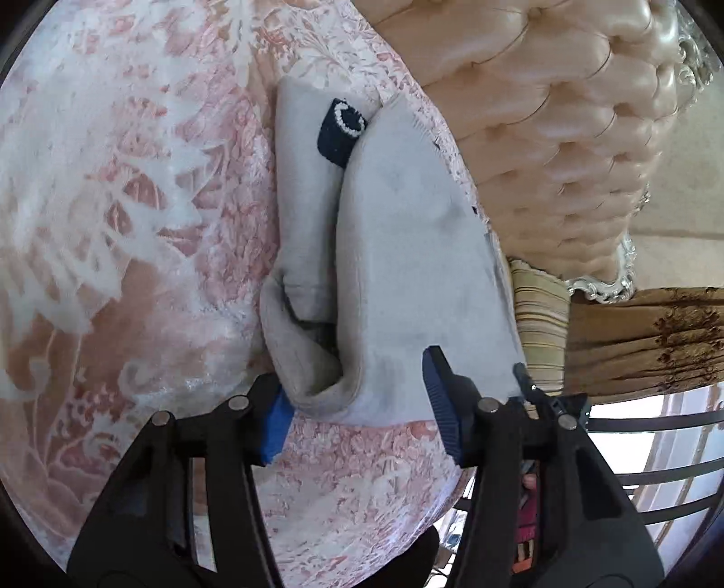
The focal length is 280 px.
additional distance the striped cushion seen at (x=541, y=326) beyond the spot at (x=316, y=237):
61.7 cm
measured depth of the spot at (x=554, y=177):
40.6 cm
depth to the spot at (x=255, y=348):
10.6 cm
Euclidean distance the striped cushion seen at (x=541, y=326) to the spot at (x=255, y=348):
87.4 cm
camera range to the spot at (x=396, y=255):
16.0 cm
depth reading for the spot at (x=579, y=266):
72.1 cm
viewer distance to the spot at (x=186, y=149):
8.2 cm
